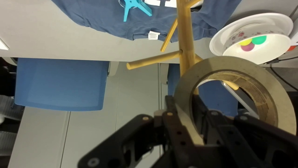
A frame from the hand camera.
[request] How much distance lies between the tape at (233, 63) and the point at (55, 160), point to point? Tell me briefly.
[reply] Straight line: 6.0 ft.
[request] Is the tape at (233, 63) in front of the point at (116, 92), as seen from the camera?
[reply] Yes
[request] Which is at less depth: the point at (10, 140) or the point at (163, 30)? Tell me briefly.
[reply] I'd say the point at (163, 30).
